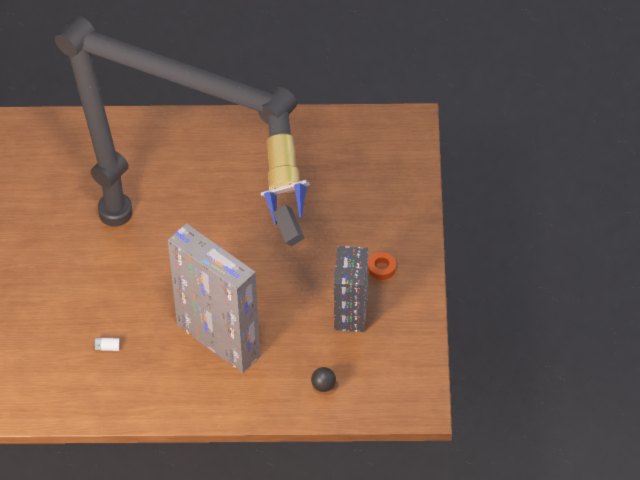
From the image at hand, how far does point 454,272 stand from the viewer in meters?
5.889

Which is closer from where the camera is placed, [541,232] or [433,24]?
[541,232]

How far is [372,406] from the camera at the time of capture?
4618 millimetres

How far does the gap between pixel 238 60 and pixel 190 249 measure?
192.2cm

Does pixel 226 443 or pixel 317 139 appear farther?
pixel 226 443

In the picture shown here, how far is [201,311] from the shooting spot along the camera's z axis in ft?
15.131

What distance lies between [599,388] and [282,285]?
1200 millimetres

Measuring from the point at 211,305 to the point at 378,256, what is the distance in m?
0.442

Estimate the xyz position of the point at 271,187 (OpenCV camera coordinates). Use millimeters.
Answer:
(-97, -105, 4509)

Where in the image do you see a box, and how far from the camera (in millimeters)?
(350, 288), 4604 millimeters

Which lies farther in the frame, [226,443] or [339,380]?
[226,443]

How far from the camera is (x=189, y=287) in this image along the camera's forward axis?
4577mm

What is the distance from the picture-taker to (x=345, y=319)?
4.695 m

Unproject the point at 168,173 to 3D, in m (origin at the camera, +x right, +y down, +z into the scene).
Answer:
(-0.334, -0.147, 4.987)

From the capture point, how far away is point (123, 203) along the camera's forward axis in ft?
16.015

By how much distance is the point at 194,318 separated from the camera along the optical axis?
4658mm

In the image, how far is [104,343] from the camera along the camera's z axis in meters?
4.689

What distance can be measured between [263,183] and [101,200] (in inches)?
14.09
